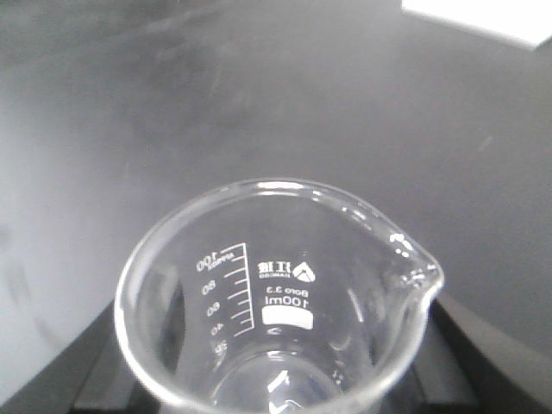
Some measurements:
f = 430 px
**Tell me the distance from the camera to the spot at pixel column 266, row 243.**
11.9 cm

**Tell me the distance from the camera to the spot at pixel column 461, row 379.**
7.7 cm

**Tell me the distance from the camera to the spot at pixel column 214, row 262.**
11.6 cm

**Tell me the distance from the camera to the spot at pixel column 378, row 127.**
26.7 cm

